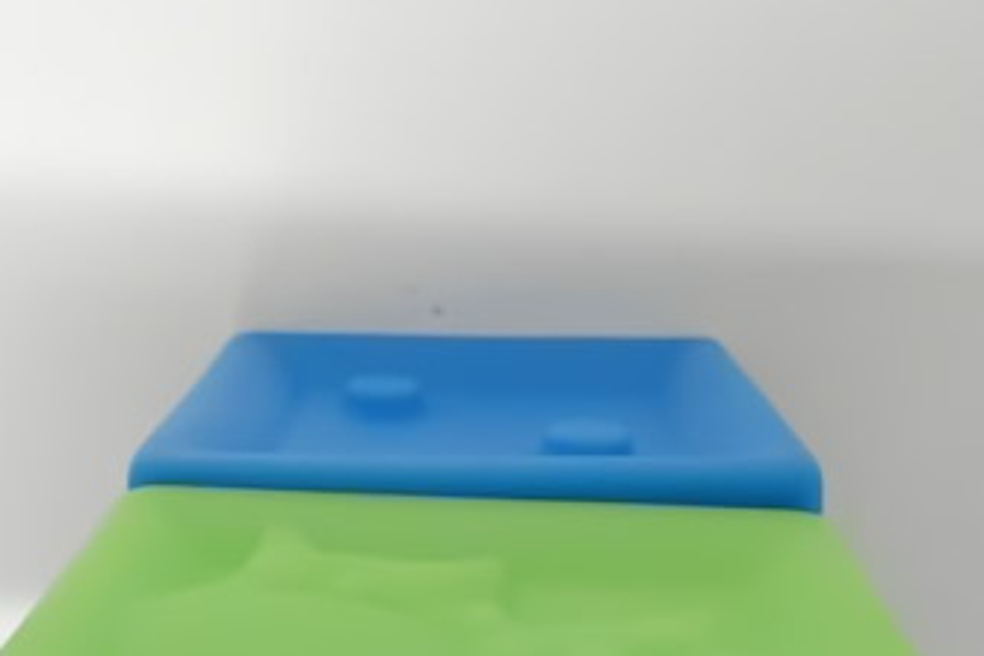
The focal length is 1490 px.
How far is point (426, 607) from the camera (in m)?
0.09
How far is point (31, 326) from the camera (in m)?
0.16
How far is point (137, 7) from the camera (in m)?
0.15
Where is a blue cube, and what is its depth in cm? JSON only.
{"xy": [441, 415], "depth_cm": 13.7}
